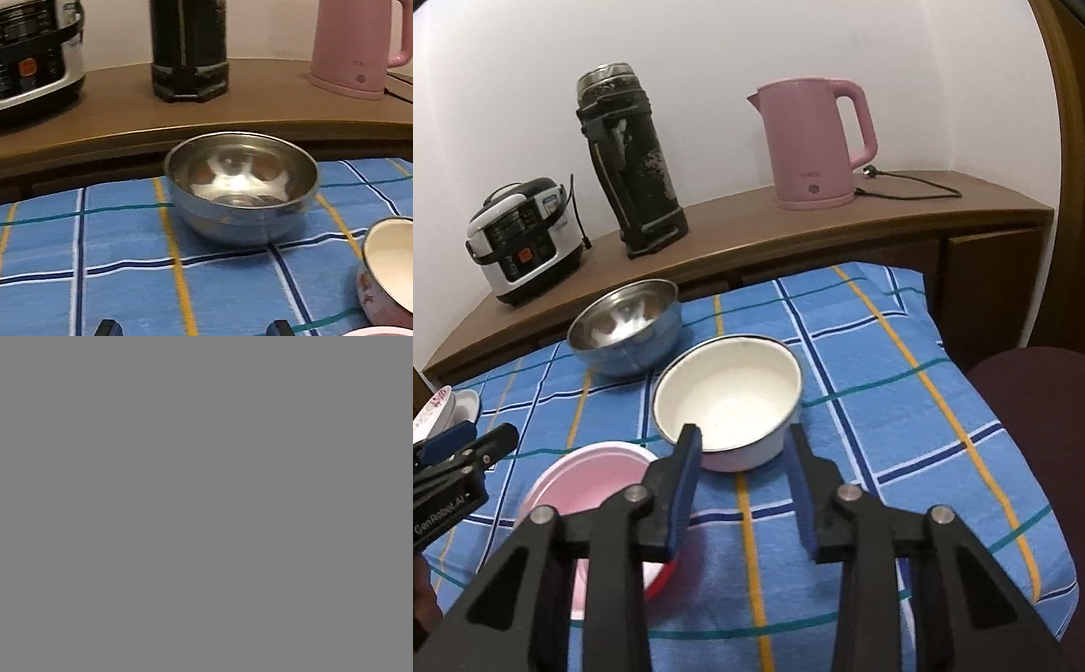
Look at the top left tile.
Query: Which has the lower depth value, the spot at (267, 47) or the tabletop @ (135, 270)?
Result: The tabletop @ (135, 270)
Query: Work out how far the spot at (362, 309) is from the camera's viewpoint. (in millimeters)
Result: 196 millimeters
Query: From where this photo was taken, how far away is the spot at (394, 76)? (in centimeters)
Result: 72.9 centimeters
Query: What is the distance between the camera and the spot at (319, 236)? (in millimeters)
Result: 278 millimeters
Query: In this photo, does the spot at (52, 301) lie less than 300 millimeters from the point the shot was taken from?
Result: Yes
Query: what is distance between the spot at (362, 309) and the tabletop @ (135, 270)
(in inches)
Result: 6.8 inches
